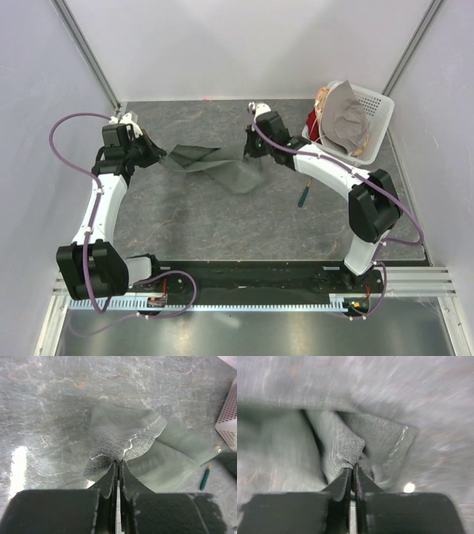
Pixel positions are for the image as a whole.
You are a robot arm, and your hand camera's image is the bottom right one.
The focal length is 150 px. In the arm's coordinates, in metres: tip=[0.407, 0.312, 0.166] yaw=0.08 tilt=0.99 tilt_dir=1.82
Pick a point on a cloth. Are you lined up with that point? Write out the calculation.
Cloth: pixel (344, 445)
Going straight down, the gripper lands at: (371, 463)
Gap right in the picture ≈ -0.025 m
Gap up in the picture ≈ 0.027 m
Picture right, in the arm's axes = (cos(yaw), sin(yaw)) = (cos(0.08), sin(0.08)) = (0.997, 0.080)
Picture up, in the arm's axes = (-sin(yaw), cos(yaw)) = (-0.080, 0.997)
Move = gap right × picture right + gap up × picture up = -0.025 × (0.997, 0.080) + 0.027 × (-0.080, 0.997) = (-0.027, 0.025) m
New position = tip + move = (0.407, 0.312) + (-0.027, 0.025) = (0.380, 0.337) m
Distance to move = √((-0.027)² + 0.025²) = 0.037 m
Lined up (within 0.02 m)? 0.037 ≥ 0.02, so no
